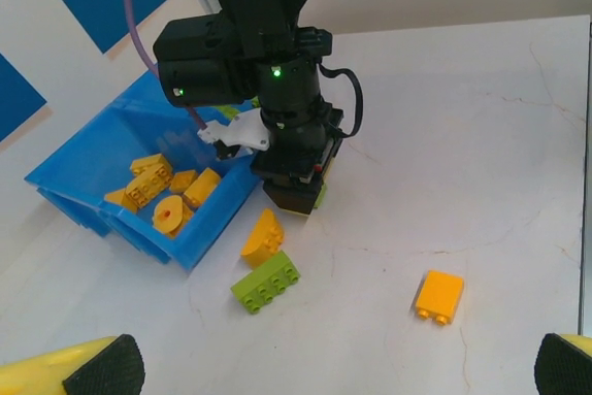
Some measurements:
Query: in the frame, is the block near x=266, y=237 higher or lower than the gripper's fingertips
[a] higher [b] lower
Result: a
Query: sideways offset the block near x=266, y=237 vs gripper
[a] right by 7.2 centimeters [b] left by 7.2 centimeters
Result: b
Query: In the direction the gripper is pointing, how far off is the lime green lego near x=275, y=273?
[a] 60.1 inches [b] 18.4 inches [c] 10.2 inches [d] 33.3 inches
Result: c
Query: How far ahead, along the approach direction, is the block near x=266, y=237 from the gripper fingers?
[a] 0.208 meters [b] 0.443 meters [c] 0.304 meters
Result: c
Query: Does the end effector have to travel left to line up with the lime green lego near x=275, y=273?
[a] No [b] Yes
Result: b
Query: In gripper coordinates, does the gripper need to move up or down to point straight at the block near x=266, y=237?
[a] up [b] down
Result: b
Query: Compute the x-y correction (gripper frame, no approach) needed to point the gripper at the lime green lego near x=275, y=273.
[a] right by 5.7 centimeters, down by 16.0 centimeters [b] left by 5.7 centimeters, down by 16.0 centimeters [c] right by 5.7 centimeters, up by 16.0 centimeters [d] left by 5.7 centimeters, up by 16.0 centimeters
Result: b
